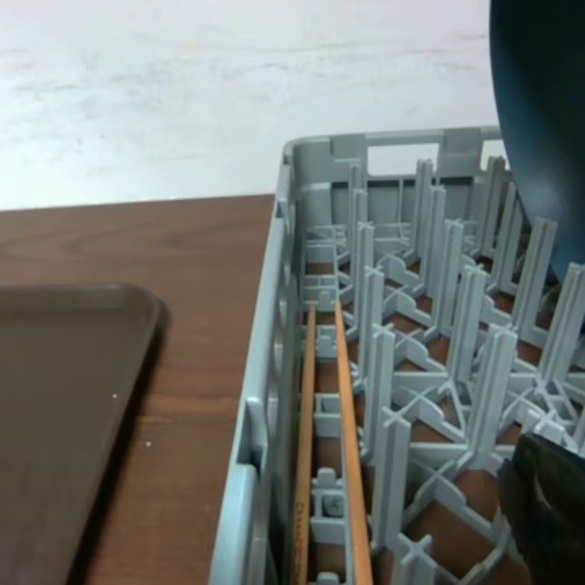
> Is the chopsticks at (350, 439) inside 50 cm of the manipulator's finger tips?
yep
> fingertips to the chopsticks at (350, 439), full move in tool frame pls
5.8 cm to the right, 11.4 cm down and 14.7 cm forward
